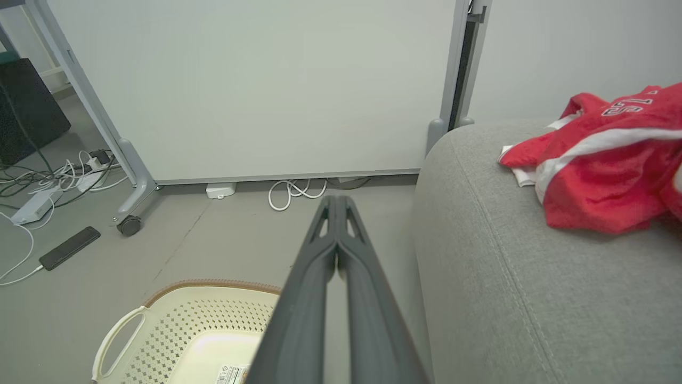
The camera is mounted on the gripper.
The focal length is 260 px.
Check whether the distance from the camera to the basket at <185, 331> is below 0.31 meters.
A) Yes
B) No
B) No

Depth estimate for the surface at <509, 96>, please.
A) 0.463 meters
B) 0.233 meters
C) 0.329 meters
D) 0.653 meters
D) 0.653 meters

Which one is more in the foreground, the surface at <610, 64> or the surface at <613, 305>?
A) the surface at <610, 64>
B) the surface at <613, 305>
B) the surface at <613, 305>

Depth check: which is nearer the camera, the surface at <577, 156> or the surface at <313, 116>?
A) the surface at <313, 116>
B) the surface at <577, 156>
B) the surface at <577, 156>

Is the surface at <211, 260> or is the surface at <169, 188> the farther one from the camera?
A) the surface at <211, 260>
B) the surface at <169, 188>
B) the surface at <169, 188>

